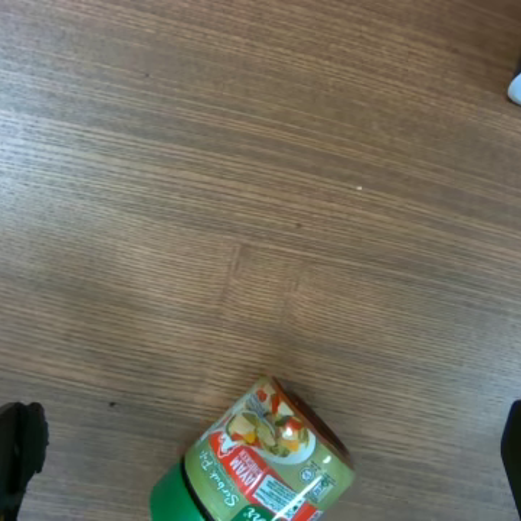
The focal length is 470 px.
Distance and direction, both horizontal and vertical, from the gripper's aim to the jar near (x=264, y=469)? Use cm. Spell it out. Left by zero centimetres; down by ten centimetres.
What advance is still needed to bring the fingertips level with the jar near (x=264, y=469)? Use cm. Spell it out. Seven centimetres.
